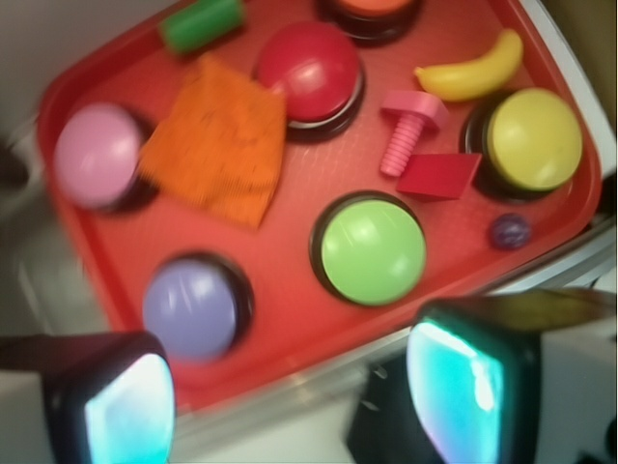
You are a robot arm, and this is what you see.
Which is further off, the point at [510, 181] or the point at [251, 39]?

The point at [251, 39]

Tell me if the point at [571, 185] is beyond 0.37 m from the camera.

No

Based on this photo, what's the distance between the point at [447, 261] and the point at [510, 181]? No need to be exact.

Around 0.07 m

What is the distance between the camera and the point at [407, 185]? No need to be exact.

Around 0.23 m

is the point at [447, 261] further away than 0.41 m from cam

No

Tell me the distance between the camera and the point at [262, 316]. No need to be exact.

Around 0.25 m

